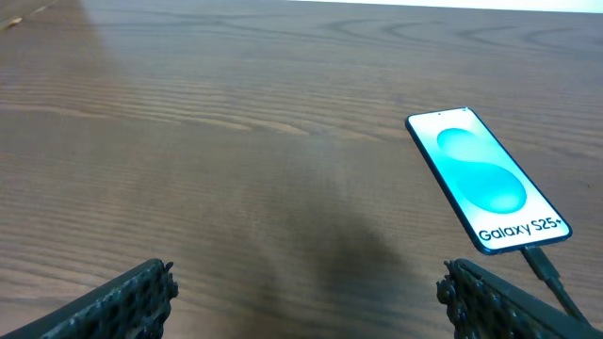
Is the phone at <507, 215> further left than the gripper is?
No
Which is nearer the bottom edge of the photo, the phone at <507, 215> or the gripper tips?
The gripper tips
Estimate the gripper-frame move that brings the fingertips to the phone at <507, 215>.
16.1 cm right, 6.5 cm down and 12.9 cm forward
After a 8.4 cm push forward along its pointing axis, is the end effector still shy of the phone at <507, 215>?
Yes
